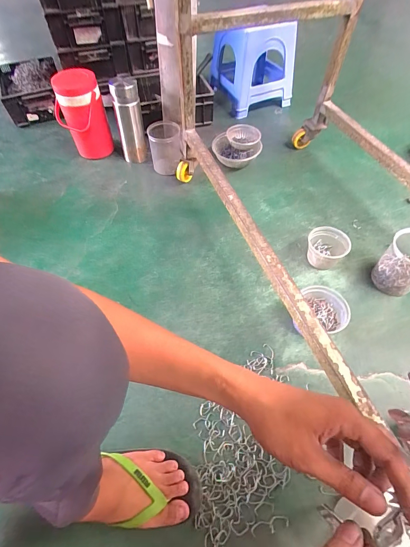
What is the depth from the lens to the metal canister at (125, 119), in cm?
97.7
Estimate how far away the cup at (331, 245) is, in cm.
79.8
